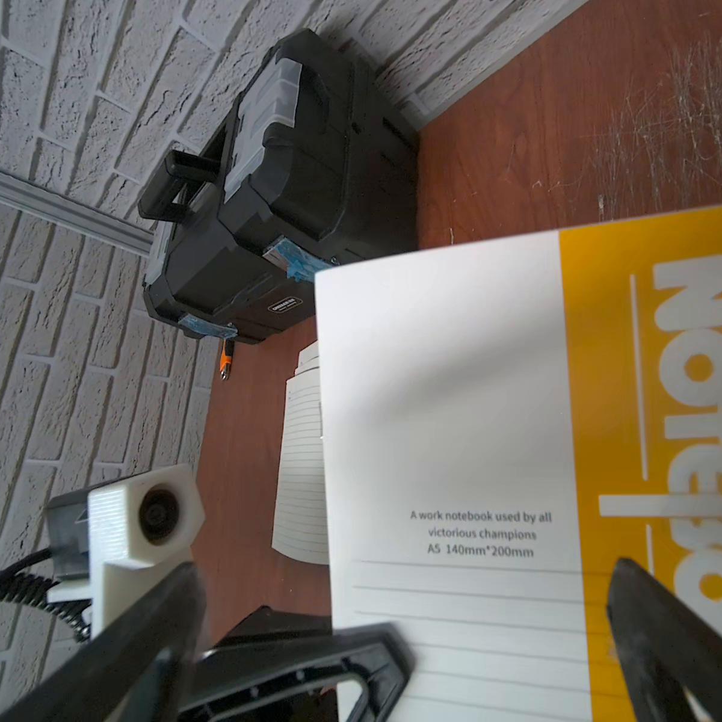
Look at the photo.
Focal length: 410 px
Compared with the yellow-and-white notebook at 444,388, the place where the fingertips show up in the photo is lower.
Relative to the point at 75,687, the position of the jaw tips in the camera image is higher.
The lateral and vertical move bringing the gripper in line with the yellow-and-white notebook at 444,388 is 1.0 cm right and 1.9 cm up.
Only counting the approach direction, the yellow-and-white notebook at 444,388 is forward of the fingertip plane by 5.3 cm.
